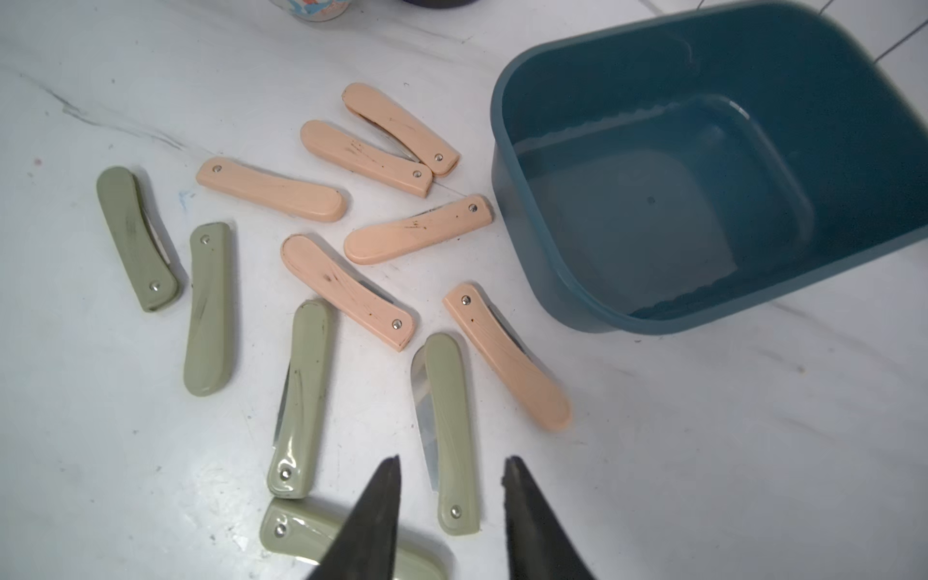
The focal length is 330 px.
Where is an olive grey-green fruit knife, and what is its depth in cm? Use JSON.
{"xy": [291, 472], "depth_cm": 17.0}
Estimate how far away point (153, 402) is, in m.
0.18
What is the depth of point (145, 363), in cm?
18.9
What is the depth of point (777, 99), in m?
0.23
